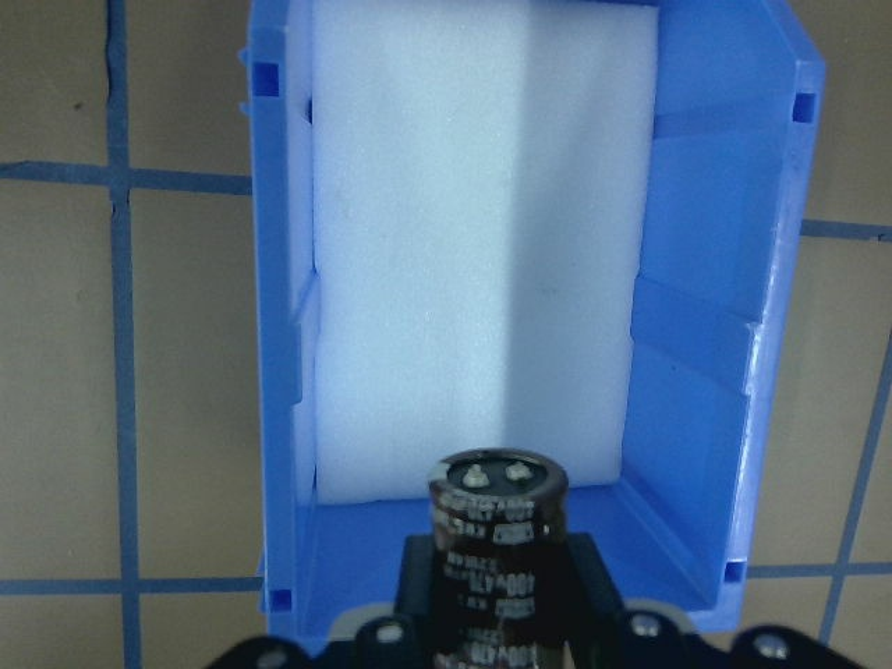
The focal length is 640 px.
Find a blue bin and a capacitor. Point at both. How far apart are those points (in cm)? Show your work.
Blue bin: at (742, 70), depth ~ 28.1 cm
Capacitor: at (496, 501), depth ~ 13.1 cm
Offset across the image ~ 18.9 cm
Depth offset = 28.1 - 13.1 = 15.0 cm
Straight-line distance = sqrt(offset across the image**2 + depth offset**2) = sqrt(18.9**2 + 15.0**2) = 24.1 cm
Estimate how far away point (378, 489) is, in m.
0.38
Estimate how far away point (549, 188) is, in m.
0.35
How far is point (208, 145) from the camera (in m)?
0.34
